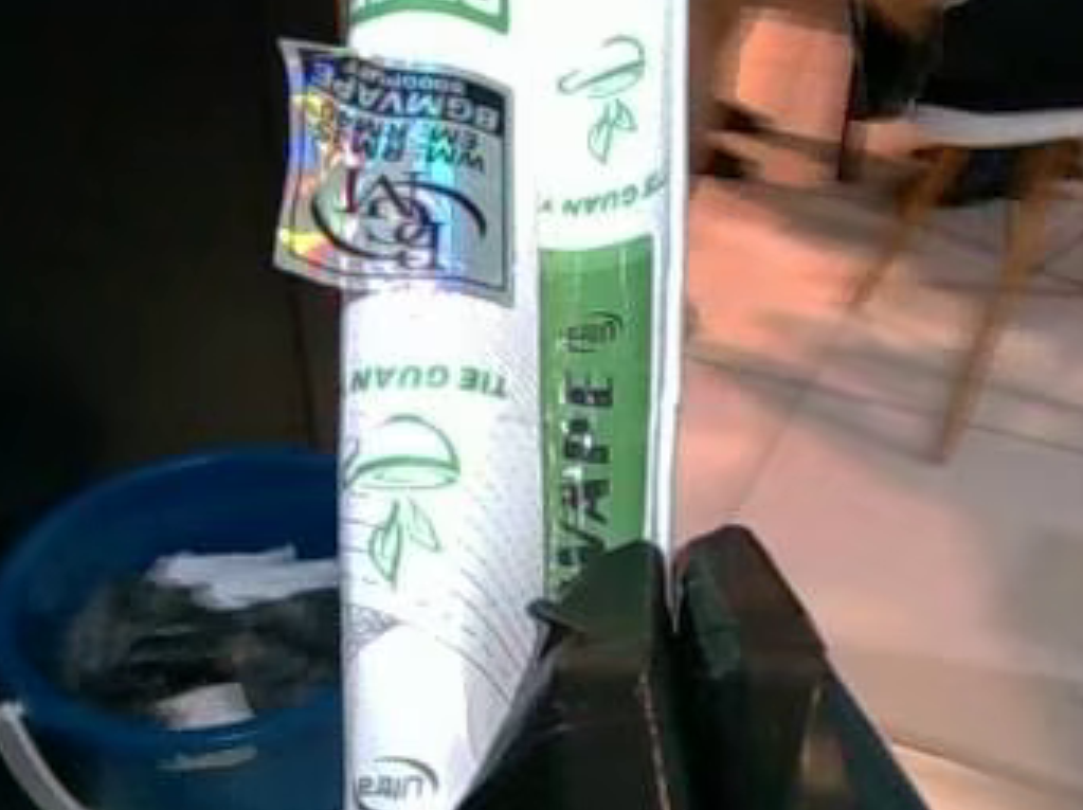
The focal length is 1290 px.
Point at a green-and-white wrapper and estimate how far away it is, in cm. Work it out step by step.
Location: (443, 503)
Edge pixels: (342, 501), (542, 504)
Span in the image = √((542 − 342)² + (504 − 501)²) = 200 px
Physical span ≈ 1.9 cm
Distance = focal length × physical span / span in the image = 1290 × 1.9 / 200 = 12.3 cm
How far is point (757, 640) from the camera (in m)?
0.087
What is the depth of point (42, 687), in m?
0.764
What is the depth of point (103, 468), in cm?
94.1
